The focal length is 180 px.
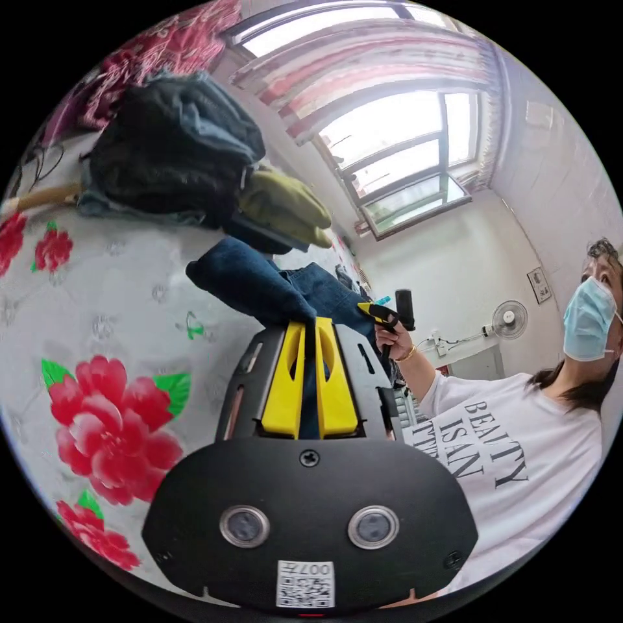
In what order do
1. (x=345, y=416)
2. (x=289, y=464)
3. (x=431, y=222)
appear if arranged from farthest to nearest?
(x=431, y=222)
(x=345, y=416)
(x=289, y=464)

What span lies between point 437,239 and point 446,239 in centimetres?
12.4

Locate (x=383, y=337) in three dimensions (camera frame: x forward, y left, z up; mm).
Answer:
(407, -162, -48)

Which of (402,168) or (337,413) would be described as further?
(402,168)

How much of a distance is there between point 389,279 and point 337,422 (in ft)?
8.437

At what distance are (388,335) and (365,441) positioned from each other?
1.273 feet

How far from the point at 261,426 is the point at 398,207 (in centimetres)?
300.6

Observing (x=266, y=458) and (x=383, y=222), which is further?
(x=383, y=222)

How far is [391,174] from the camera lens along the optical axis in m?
1.858

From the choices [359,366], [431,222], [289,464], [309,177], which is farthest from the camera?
[431,222]

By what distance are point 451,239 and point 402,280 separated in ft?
3.003

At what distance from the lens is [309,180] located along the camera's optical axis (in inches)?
60.66

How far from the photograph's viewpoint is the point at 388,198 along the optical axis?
86.33 inches

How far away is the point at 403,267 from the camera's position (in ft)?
7.453

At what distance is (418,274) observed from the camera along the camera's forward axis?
213.2 cm

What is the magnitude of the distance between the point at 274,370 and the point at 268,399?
1.6 cm

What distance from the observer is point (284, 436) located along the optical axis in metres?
0.060

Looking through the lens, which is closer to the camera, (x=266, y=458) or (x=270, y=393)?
(x=266, y=458)

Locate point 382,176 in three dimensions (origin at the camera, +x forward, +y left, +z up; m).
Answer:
(1.888, -0.899, 1.844)

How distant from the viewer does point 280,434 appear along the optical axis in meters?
0.060

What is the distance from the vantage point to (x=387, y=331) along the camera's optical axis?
1.323 feet

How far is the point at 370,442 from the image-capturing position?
50 millimetres

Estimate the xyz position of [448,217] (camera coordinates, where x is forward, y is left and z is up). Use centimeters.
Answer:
(193.1, -188.2, 138.5)
